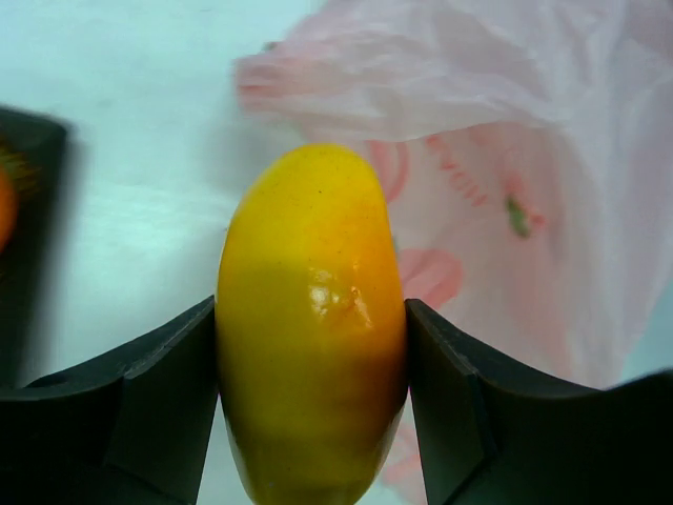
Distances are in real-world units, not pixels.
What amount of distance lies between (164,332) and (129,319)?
16.5 centimetres

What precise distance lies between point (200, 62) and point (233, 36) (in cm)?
3.4

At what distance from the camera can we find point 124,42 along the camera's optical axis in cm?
25.7

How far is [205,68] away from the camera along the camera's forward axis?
27.8cm

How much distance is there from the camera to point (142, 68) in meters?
0.260

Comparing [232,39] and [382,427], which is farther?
[232,39]

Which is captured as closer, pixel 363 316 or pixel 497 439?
pixel 497 439

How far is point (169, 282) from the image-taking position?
0.258 metres

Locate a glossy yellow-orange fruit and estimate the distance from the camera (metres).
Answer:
[310, 327], 0.104 metres

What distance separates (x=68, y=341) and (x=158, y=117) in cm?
14.6

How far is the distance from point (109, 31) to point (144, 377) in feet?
0.864

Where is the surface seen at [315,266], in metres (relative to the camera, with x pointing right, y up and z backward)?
(-0.004, -0.002, -0.106)

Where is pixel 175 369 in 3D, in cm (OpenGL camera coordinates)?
(-3.5, -2.5, -9.1)

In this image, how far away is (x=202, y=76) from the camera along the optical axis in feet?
0.907

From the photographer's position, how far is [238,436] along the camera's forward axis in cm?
11.5

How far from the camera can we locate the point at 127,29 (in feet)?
0.847

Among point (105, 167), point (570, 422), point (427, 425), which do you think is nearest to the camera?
point (570, 422)

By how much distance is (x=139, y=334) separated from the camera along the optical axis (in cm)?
24.8
